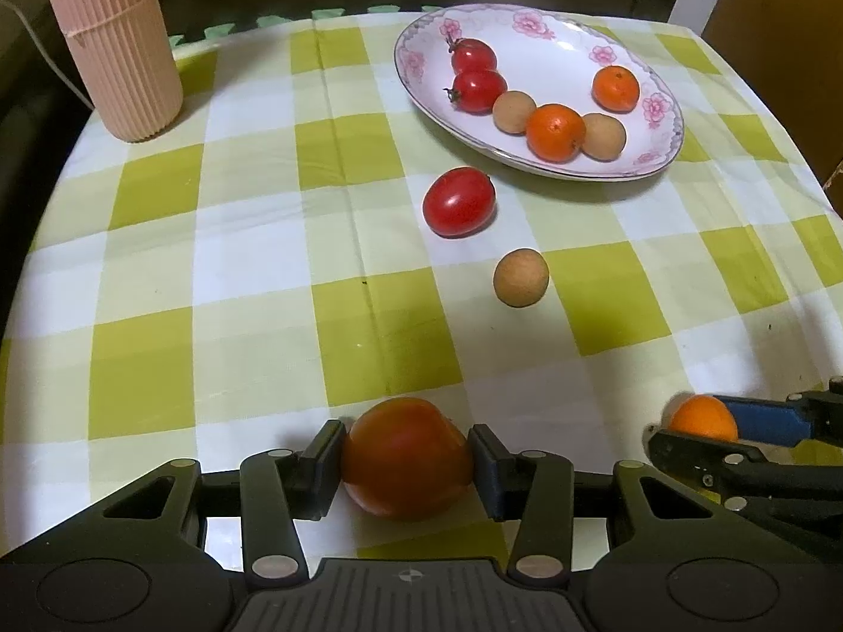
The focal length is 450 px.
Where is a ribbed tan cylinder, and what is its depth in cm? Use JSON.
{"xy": [126, 17], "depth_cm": 15.2}
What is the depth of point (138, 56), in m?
0.177
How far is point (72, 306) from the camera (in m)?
0.180
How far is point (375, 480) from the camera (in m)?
0.125
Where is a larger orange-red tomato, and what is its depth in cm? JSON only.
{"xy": [405, 460], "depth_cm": 12.5}
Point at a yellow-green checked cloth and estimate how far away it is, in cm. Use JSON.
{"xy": [232, 281], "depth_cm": 19.3}
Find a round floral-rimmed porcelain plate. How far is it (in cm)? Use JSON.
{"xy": [549, 57], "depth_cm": 27.0}
